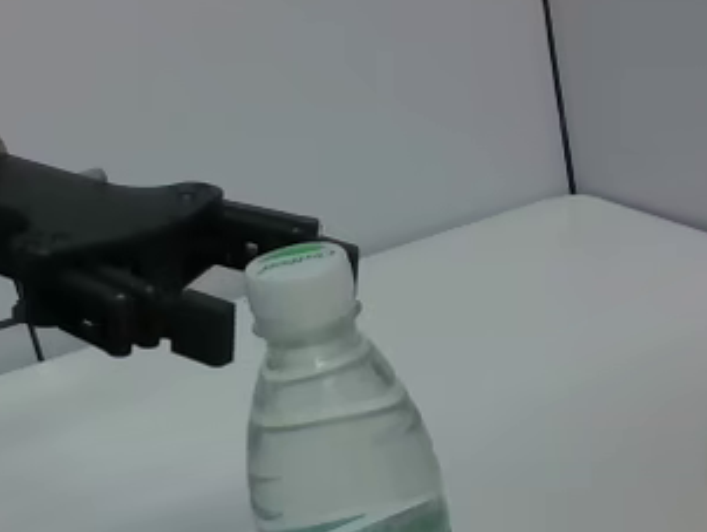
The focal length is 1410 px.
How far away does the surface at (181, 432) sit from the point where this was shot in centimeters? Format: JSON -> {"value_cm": 77.2}
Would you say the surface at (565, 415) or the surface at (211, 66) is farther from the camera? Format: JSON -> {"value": "surface at (211, 66)"}
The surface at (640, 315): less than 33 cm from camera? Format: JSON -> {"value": false}
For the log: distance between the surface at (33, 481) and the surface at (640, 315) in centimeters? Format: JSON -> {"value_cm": 34.8}
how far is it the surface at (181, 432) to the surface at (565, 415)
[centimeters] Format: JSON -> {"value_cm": 21.2}
